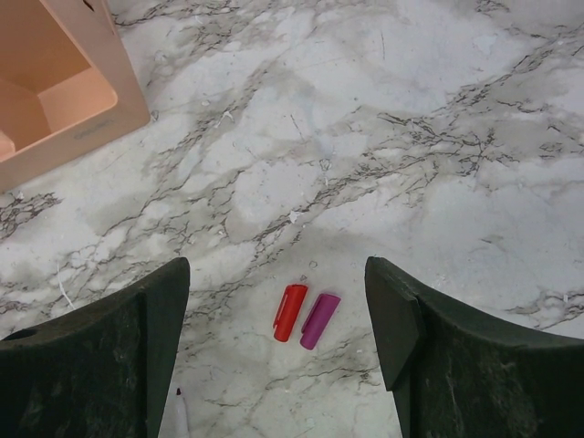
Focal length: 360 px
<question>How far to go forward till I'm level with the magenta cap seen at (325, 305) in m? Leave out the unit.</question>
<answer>0.032</answer>
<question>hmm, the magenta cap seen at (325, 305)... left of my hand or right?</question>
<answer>right</answer>
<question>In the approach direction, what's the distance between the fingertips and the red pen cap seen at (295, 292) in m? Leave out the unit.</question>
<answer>0.040</answer>
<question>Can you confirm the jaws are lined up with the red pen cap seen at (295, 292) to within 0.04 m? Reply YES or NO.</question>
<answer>NO.</answer>
